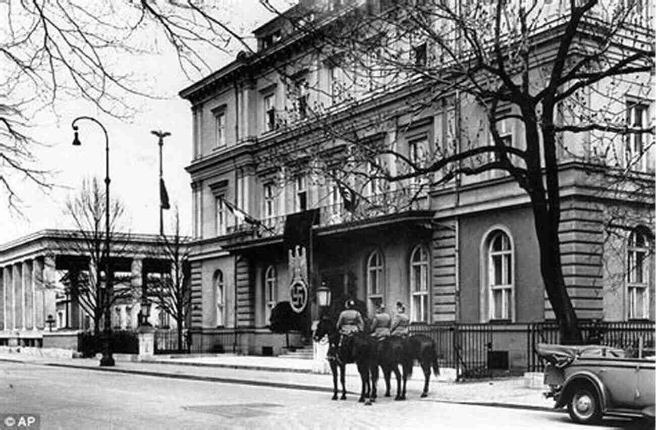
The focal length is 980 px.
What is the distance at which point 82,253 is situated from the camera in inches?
785

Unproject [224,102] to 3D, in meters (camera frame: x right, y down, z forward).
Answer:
(-1.75, -1.90, 16.45)

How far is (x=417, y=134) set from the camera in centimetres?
2119

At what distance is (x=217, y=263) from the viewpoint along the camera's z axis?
24312mm

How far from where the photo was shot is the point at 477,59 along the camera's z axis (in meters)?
13.8

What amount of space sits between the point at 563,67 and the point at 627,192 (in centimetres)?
317

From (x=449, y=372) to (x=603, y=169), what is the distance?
15.9ft

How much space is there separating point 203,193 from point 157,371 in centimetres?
619

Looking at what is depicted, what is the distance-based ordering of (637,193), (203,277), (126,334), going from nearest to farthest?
(637,193) → (203,277) → (126,334)

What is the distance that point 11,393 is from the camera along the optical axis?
15359mm

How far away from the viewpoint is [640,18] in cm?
1395

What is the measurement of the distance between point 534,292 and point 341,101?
7723 millimetres

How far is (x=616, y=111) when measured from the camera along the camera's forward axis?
56.5 ft

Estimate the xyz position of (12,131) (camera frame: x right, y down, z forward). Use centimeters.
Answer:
(-301, -79, 931)

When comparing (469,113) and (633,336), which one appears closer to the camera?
(633,336)

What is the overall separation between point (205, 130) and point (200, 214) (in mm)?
7031

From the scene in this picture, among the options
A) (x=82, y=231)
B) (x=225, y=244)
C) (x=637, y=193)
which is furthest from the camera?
(x=225, y=244)

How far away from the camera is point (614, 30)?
43.6 ft

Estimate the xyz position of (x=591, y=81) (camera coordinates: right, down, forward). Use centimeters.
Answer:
(366, -186, 1355)

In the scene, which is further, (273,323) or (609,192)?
(273,323)

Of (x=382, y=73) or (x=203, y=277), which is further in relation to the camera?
(x=203, y=277)

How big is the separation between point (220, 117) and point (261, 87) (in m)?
4.71

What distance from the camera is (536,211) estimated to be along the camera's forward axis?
14.9 m
